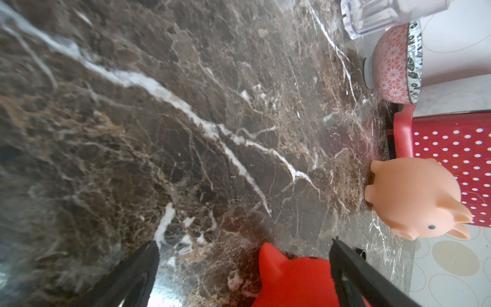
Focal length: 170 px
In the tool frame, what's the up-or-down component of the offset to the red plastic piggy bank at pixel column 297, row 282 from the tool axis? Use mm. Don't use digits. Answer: down by thirty-eight millimetres
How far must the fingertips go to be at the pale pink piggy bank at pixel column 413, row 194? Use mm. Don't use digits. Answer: two hundred eighty-six millimetres
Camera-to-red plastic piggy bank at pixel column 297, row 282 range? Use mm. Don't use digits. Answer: one hundred seventeen millimetres
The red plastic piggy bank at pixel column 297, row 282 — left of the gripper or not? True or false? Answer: false
